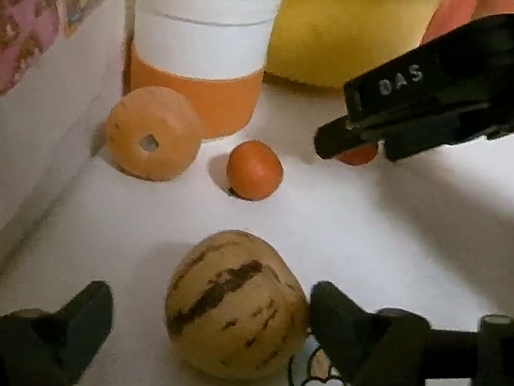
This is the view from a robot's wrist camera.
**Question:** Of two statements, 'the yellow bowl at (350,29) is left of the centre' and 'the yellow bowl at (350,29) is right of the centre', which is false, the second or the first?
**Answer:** the first

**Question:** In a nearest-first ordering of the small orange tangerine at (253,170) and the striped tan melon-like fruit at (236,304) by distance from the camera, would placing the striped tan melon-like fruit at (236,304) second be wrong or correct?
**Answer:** wrong

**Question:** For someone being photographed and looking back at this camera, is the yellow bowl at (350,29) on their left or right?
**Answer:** left

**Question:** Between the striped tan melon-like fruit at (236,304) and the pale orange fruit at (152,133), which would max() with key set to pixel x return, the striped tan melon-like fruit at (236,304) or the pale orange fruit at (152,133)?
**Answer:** the striped tan melon-like fruit

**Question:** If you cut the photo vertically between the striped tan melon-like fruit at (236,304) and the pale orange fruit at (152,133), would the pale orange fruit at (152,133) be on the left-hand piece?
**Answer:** yes

